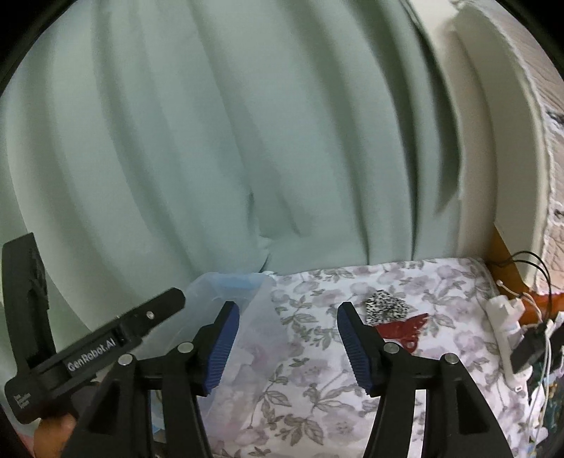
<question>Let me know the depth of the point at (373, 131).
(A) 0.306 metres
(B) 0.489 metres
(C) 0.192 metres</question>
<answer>(A)</answer>
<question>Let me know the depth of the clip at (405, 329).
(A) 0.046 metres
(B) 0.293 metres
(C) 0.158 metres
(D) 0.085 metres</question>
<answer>(B)</answer>
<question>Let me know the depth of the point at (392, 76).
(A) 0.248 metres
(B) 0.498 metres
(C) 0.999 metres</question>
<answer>(A)</answer>
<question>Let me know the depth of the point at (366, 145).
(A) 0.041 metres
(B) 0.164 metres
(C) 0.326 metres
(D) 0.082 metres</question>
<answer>(C)</answer>
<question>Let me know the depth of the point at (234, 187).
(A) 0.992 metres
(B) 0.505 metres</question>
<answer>(B)</answer>
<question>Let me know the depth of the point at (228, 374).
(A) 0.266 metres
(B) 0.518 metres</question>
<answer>(A)</answer>
